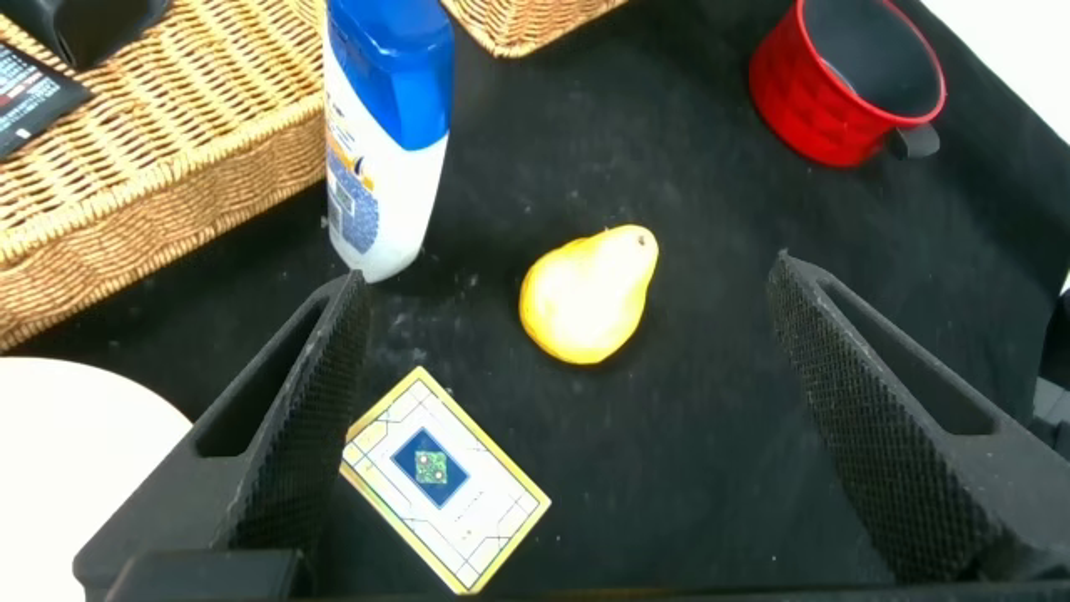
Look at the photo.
Comparing the blue-capped bottle and the pear, the smaller distance from the camera belongs to the blue-capped bottle.
The pear is approximately 6 centimetres in width.
The estimated distance from the pear at (585, 285) to the blue-capped bottle at (388, 40) is 16 centimetres.
